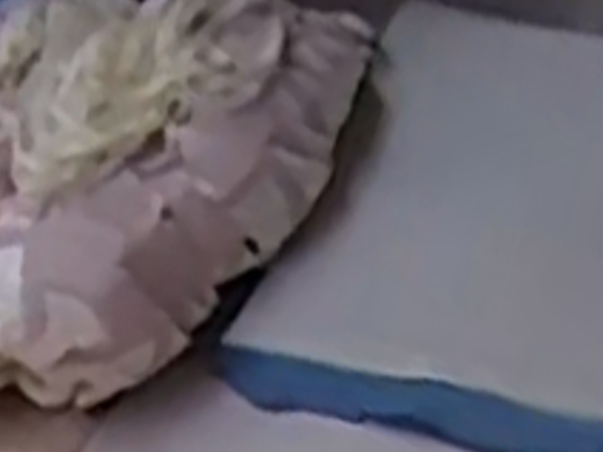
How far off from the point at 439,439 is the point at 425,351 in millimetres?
420

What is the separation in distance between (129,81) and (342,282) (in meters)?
0.25

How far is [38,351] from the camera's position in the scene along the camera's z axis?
118.9 cm

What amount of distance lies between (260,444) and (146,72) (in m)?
0.27

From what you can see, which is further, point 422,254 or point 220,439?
point 422,254

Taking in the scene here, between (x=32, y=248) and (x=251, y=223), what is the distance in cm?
16.7

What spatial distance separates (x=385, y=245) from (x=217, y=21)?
26.7 cm

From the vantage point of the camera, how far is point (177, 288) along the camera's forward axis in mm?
1260

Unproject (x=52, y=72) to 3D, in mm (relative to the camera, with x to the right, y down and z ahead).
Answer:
(-174, -108, 1331)

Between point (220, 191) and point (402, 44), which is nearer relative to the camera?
point (220, 191)

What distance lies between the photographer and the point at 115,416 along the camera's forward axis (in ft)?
4.23

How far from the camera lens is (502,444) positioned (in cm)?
114.5

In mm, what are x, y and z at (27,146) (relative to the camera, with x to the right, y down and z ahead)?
(-184, -54, 1280)

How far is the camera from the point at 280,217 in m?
1.32

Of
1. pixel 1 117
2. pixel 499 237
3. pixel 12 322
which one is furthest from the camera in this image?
pixel 499 237

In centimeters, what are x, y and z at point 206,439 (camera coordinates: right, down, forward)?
(-6.5, 14.6, 127.8)

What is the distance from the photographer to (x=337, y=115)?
1.40m

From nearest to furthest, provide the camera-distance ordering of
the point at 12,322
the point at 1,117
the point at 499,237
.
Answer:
the point at 12,322 → the point at 1,117 → the point at 499,237

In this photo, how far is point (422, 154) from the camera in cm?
151.3

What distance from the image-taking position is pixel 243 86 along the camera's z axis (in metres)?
1.31

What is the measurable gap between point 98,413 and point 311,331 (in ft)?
0.65

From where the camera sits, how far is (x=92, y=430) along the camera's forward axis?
1289 millimetres

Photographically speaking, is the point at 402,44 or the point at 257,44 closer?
the point at 257,44
